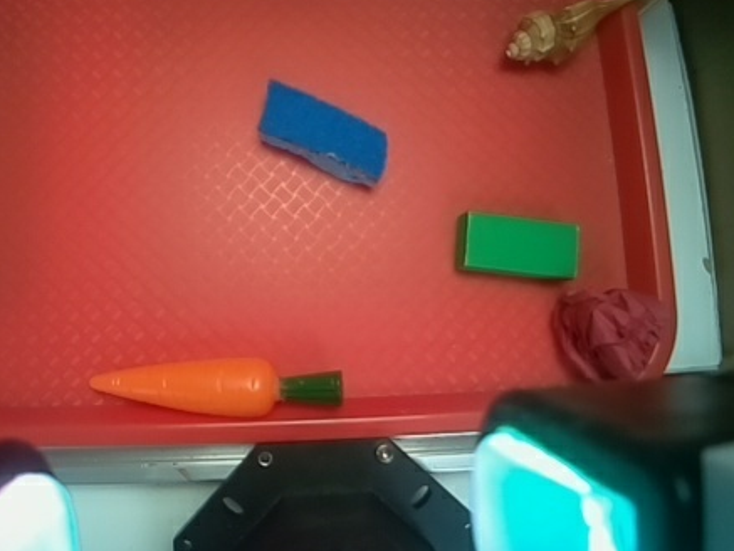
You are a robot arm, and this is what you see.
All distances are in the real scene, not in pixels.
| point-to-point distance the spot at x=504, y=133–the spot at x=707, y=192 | 12 centimetres |
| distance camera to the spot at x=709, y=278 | 32 centimetres |
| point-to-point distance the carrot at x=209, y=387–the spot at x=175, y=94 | 15 centimetres |
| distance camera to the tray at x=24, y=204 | 26 centimetres |
